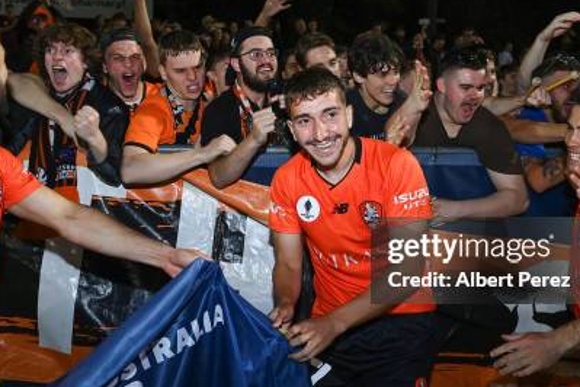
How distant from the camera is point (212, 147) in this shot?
540cm

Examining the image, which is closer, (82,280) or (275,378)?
(275,378)

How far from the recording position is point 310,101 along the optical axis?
14.8 feet

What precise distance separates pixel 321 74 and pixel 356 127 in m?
1.79

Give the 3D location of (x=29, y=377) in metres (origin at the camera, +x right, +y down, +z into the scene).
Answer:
(-1.56, 1.10, 5.62)

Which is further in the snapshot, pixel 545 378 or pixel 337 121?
pixel 545 378

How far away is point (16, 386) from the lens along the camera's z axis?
5646 mm

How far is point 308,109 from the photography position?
14.9ft

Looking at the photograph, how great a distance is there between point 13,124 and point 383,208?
283 cm

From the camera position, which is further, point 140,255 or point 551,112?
point 551,112

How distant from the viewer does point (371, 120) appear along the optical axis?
21.1ft

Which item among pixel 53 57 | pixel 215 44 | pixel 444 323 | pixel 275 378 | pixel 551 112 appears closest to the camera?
pixel 275 378

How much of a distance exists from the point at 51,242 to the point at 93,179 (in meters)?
0.45

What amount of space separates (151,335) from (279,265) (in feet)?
3.60

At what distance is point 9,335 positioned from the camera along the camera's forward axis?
5.60 metres

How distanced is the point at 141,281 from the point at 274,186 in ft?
4.13

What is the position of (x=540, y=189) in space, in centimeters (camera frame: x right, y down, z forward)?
(153, -2, 570)

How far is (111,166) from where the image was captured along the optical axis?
552 cm

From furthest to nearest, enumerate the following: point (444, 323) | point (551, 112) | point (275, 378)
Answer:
point (551, 112) > point (444, 323) > point (275, 378)

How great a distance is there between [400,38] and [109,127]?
44.6ft

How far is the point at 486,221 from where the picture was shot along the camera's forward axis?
5434 millimetres

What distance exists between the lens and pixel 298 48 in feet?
25.2

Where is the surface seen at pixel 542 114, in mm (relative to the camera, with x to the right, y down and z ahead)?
(2411, -755, 8837)
